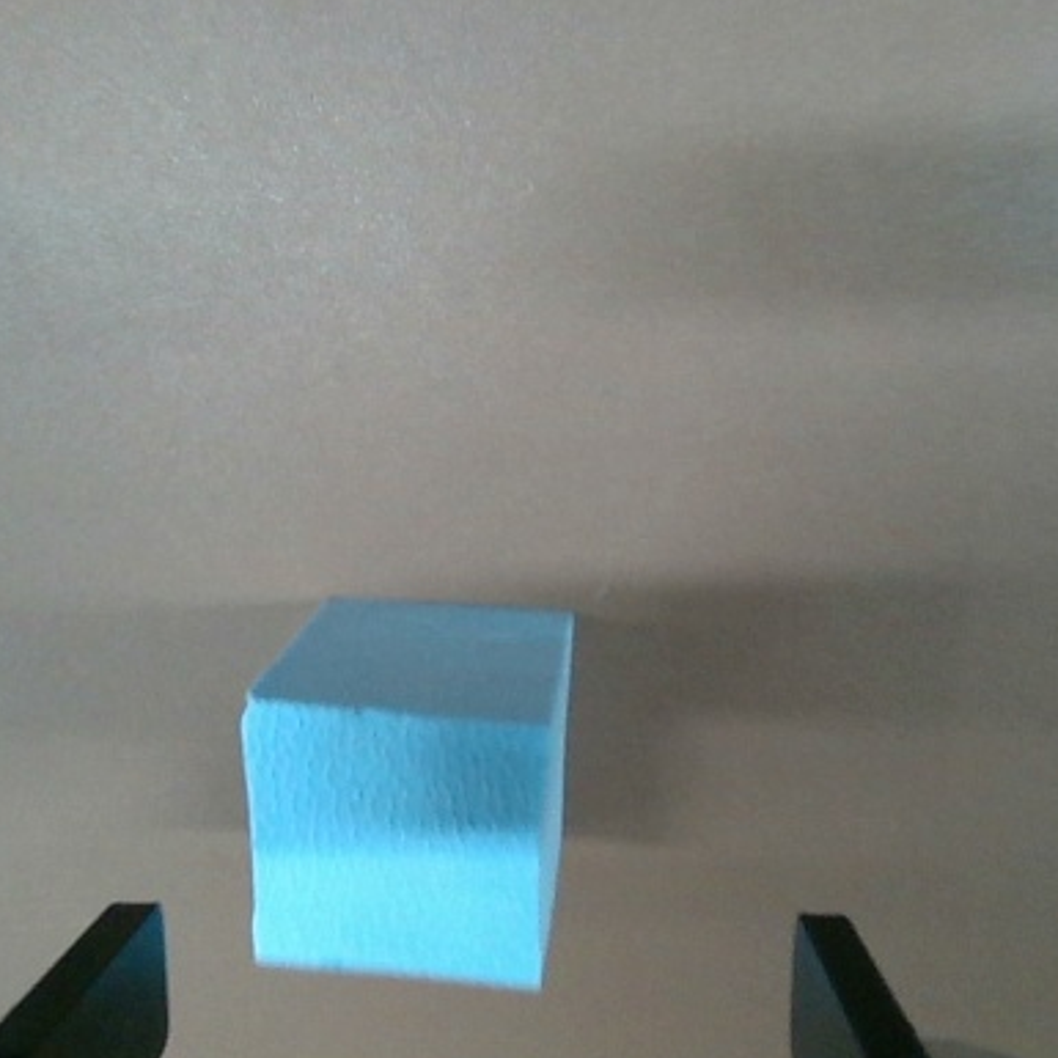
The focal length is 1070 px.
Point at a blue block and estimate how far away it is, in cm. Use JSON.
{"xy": [405, 798], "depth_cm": 20.8}
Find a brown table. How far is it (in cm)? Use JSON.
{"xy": [976, 289], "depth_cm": 22.4}
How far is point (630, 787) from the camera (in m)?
0.27
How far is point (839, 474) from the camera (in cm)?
23.8
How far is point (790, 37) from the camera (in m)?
0.21
